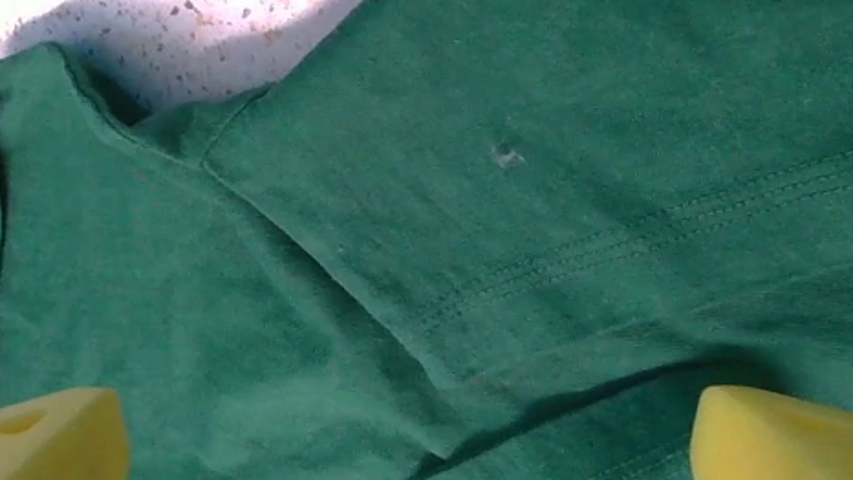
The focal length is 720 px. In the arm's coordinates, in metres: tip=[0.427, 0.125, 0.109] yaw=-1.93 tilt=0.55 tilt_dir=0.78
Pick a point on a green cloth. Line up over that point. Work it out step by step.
Green cloth: pixel (636, 149)
Spot straight below the gripper: (594, 216)
Offset right in the image ≈ 0.009 m
Offset up in the image ≈ 0.017 m
Image right, in the arm's axes = (cos(yaw), sin(yaw)) = (cos(-1.93), sin(-1.93)) = (-0.352, -0.936)
Image up, in the arm's axes = (-sin(yaw), cos(yaw)) = (0.936, -0.352)
Move = offset right × image right + offset up × image up = 0.009 × (-0.352, -0.936) + 0.017 × (0.936, -0.352) = (0.013, -0.014) m
Target = tip + move = (0.427, 0.125) + (0.013, -0.014) = (0.440, 0.111) m
Length of the move = √(0.013² + (-0.014)²) = 0.019 m
Lined up before moving (within 0.02 m)? 0.019 < 0.02, so yes
